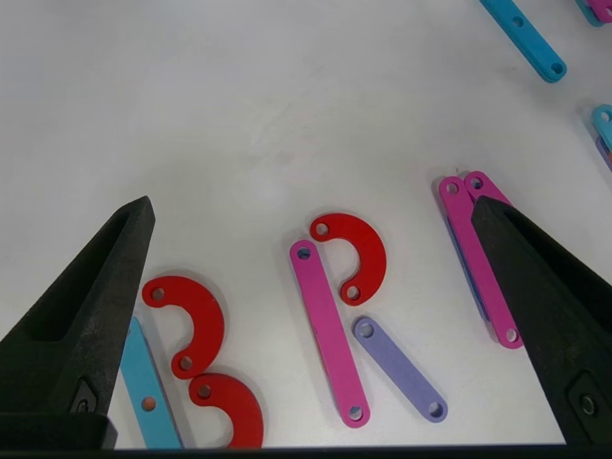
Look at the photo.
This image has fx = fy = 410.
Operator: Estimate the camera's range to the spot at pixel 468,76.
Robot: Roughly 34.3 cm from the viewpoint.
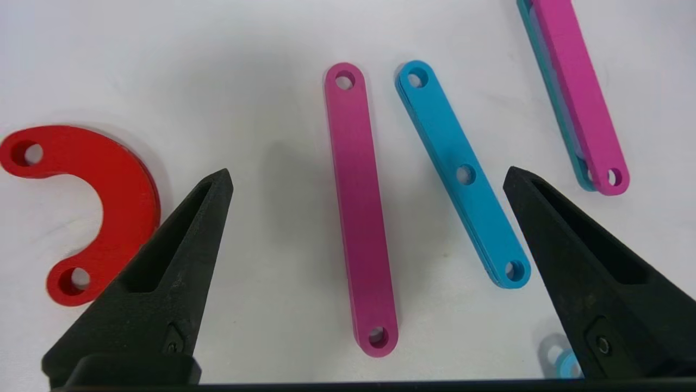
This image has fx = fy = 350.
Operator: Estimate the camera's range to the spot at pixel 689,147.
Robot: Roughly 20.2 cm from the viewpoint.
